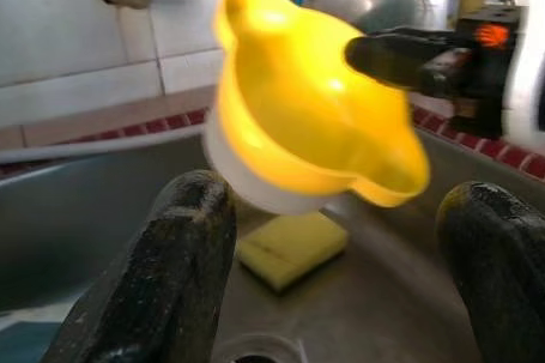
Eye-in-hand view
between the yellow sponge and the yellow bowl which is further from camera
Answer: yellow sponge
What is the direct line distance between the yellow sponge and the yellow bowl in m? Leave out the unit.
Answer: 0.228
Could you tell me how long the yellow sponge is in the real world in m? Leave out the unit.
Answer: 0.098
